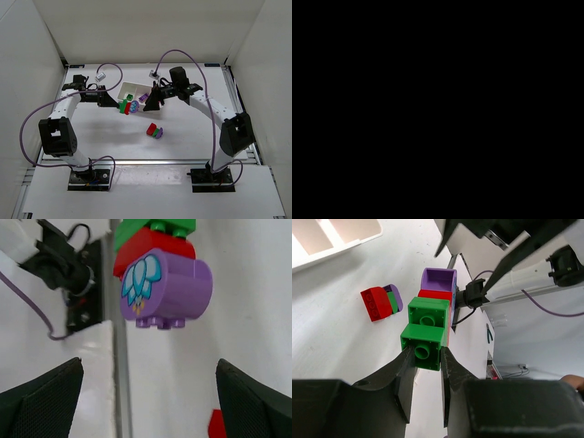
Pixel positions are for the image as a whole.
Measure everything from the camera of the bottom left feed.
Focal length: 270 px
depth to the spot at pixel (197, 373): 36.8 cm
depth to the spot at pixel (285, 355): 30.8 cm
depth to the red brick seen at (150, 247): 15.9 cm
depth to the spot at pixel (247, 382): 10.5 cm
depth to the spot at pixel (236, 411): 10.8 cm
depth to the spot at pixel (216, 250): 40.8 cm
